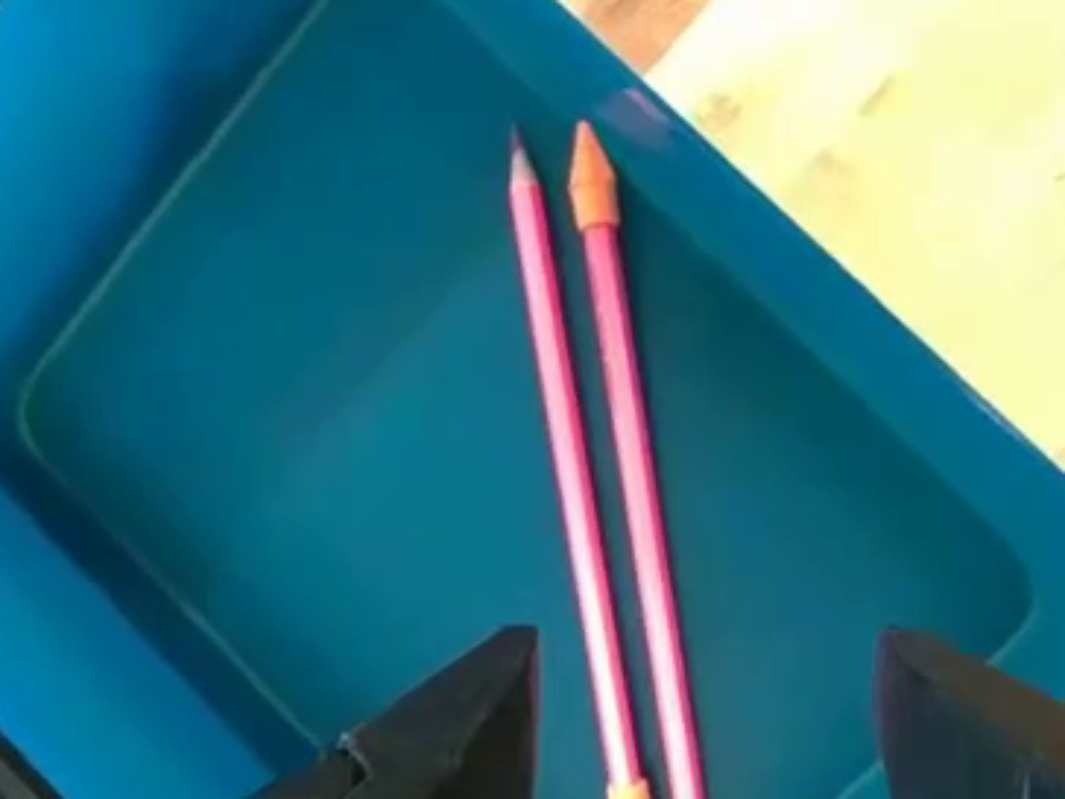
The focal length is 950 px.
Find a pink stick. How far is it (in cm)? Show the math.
Pixel: (525, 191)
Opposite edges: (518, 153), (625, 785)
Apparent size = √((625 − 518)² + (785 − 153)²) = 641 px
True size ≈ 16.0 cm
Distance = focal length × true size ÷ apparent size = 950 × 16.0 ÷ 641 = 23.7 cm
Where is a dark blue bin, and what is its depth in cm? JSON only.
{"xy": [141, 417], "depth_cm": 26.0}
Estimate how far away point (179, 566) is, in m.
0.26
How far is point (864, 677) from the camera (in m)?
0.23
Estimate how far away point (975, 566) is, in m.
0.23
